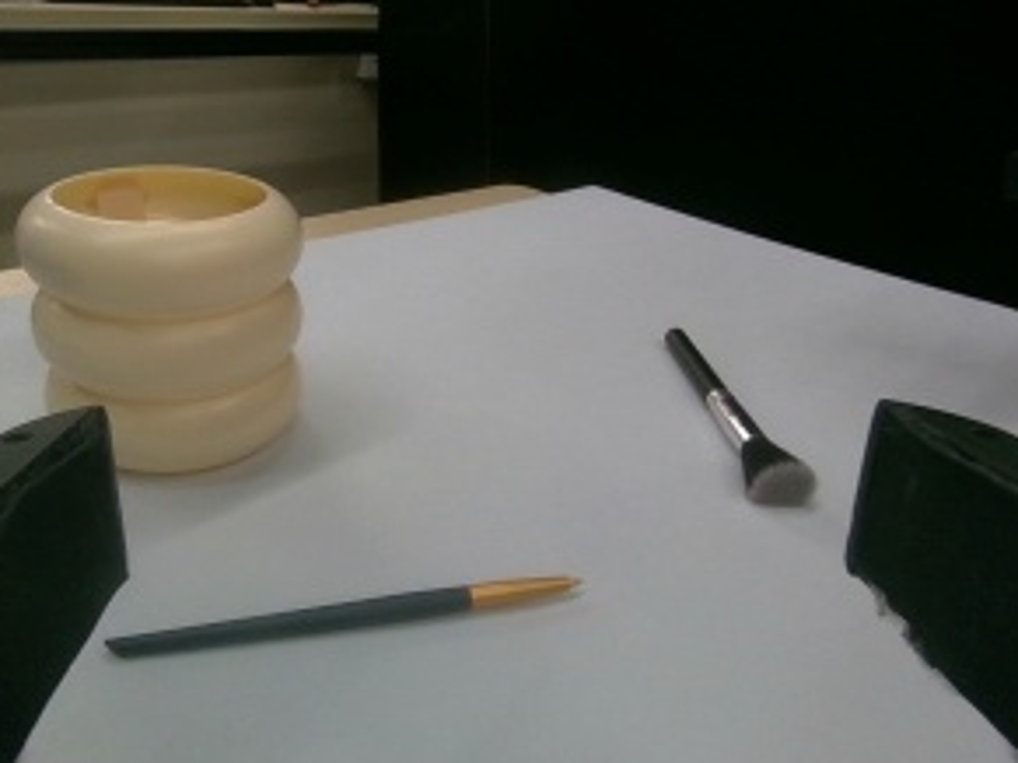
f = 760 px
Moving the cream holder @ (159, 246) toward the thin brush @ (778, 474): up or down, as seen in the picture?
Answer: Down.
Is the cream holder @ (159, 246) narrow enough for the robot's fingers, which open to 0.19 m? Reply YES or NO.
Answer: YES.
To bring the thin brush @ (778, 474) to the cream holder @ (159, 246), should the robot move it toward the left or the right side of the image?
Answer: Left.
